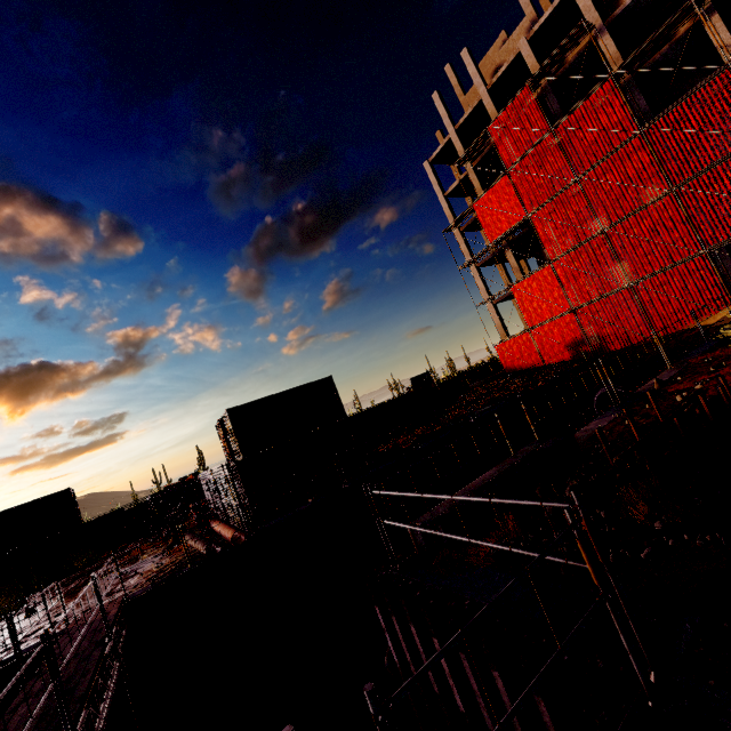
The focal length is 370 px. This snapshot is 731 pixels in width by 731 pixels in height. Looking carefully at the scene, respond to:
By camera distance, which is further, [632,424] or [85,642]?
[85,642]

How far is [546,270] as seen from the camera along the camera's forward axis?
28219mm

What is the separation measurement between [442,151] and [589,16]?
14481mm

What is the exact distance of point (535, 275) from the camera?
29078 mm

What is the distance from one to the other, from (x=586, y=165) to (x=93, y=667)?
34.5 m

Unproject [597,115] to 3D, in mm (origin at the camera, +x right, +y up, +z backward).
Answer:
(16177, 17369, -25438)

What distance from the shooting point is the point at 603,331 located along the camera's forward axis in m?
27.9

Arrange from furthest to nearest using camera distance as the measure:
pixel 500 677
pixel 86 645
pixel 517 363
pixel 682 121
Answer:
1. pixel 517 363
2. pixel 682 121
3. pixel 86 645
4. pixel 500 677

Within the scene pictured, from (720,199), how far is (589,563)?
108ft

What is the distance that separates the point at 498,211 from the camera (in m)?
30.2

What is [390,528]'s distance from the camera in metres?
15.0

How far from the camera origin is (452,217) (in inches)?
1432

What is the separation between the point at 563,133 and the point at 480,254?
10256mm

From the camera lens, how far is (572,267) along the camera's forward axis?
26.6 meters

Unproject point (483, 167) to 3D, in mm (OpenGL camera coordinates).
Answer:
(11088, 18587, -34281)

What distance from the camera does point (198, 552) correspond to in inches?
519

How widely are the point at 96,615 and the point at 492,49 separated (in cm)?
5150

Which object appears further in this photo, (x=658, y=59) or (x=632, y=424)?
(x=658, y=59)

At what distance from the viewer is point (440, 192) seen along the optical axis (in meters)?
36.8

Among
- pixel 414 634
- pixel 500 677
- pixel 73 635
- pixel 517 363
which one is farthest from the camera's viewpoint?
pixel 517 363

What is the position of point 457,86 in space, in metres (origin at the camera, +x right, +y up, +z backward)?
(9.22, 28.01, -36.66)

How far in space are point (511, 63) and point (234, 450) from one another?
3502 centimetres

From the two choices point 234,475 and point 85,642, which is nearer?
point 85,642
